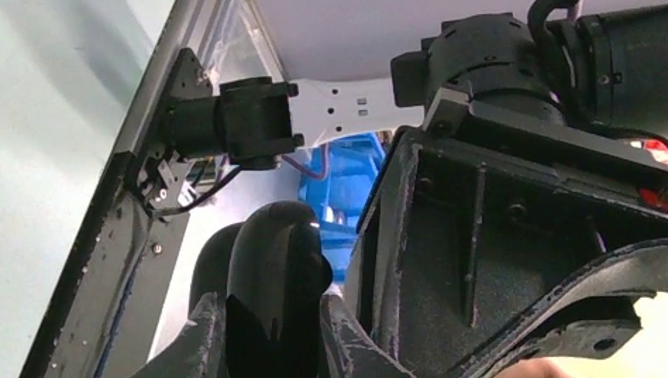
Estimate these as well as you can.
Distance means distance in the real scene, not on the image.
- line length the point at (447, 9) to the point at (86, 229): 0.578 meters
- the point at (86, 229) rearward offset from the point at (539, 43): 0.240 meters
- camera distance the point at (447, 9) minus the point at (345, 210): -0.240 meters
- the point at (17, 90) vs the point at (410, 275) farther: the point at (17, 90)
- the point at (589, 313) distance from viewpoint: 0.207 meters
